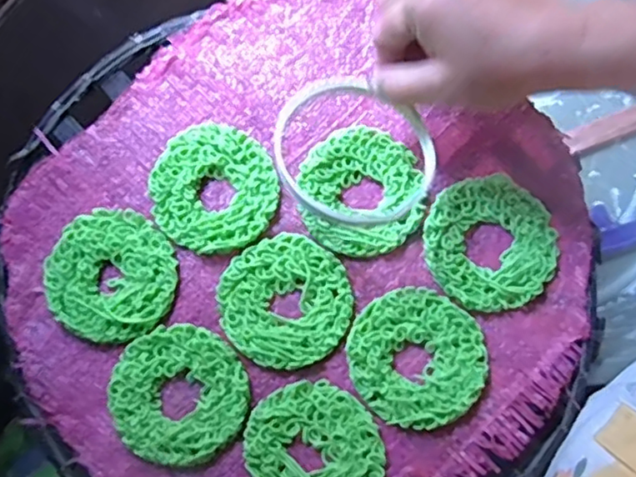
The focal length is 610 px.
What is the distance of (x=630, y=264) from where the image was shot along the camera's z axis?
52.0 centimetres

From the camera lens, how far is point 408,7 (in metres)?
0.30

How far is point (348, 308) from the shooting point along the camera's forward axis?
36.3 cm

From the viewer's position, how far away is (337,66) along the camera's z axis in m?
0.40

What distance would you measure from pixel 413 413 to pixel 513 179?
0.507ft

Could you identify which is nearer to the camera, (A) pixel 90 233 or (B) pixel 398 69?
(B) pixel 398 69

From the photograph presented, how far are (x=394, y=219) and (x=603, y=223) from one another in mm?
262

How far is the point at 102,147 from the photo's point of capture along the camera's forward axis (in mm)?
397

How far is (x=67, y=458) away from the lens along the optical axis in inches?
13.93

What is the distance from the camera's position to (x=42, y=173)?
0.39 meters

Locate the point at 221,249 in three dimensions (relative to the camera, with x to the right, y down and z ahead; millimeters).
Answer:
(-58, 7, 372)

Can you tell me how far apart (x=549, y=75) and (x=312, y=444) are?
23.4 cm

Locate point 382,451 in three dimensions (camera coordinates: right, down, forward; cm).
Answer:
(3.7, 12.2, 34.2)

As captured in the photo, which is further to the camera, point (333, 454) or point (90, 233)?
point (90, 233)

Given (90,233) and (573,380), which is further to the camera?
(90,233)

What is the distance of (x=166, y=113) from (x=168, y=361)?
15.7 centimetres

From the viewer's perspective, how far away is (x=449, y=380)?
34.5 cm

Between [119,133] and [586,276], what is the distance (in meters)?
0.30

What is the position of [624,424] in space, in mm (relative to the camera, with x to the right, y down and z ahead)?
(154, 94, 294)

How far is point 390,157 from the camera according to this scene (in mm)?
379

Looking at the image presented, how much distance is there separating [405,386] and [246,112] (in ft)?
0.65
